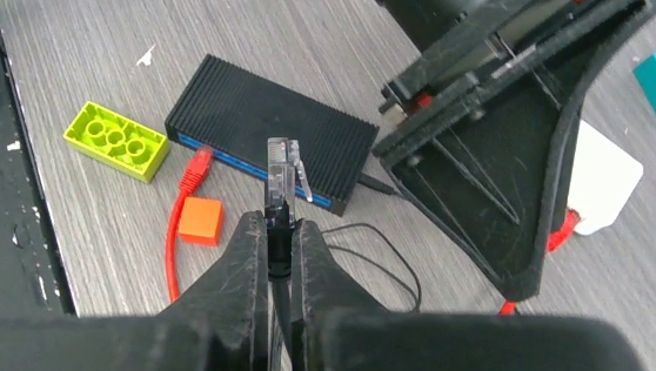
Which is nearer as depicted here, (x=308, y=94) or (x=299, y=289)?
(x=299, y=289)

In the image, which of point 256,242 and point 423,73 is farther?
point 423,73

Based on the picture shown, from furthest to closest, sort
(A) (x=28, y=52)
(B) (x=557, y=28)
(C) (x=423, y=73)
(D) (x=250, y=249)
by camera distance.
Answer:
(A) (x=28, y=52), (C) (x=423, y=73), (B) (x=557, y=28), (D) (x=250, y=249)

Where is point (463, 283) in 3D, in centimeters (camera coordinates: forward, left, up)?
(36.1, -9.3, -6.8)

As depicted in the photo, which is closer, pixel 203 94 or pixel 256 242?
pixel 256 242

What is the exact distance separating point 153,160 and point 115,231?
2.19 inches

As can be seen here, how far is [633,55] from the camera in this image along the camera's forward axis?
454mm

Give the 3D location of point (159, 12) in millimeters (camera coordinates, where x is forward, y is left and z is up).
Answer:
(407, 140, 144)

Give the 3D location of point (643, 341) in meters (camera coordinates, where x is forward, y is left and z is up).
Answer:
(0.364, -0.216, -0.107)

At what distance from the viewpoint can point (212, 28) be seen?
0.41m

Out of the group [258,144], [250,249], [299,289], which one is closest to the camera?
[299,289]

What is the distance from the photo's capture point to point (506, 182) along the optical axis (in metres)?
0.19

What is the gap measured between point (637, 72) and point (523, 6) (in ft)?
1.10

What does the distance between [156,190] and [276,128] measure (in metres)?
0.10

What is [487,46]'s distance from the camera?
185 mm

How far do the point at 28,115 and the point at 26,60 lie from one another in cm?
5.0

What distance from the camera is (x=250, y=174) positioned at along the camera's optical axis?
36.1cm

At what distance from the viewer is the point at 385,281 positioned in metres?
0.35

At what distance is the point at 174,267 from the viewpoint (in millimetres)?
330

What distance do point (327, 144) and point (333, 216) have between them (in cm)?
5.2

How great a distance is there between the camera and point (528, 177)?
0.615 feet

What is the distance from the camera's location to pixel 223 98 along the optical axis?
0.36m

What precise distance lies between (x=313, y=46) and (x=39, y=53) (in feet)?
0.71
